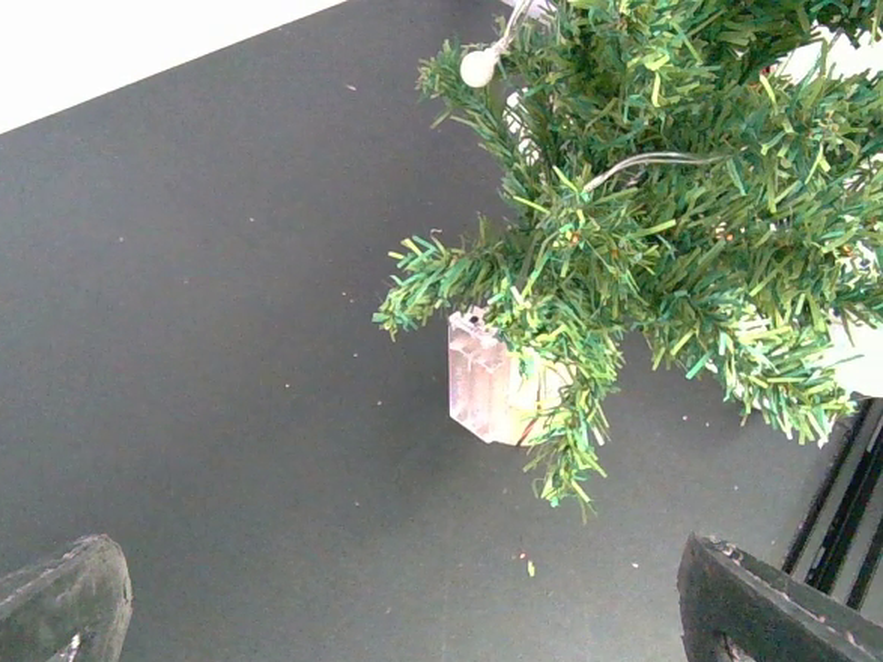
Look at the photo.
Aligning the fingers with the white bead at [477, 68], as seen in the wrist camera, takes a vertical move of 7.7 centimetres up.
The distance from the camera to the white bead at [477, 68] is 24.4 centimetres.
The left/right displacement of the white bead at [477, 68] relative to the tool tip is 2.7 centimetres right.
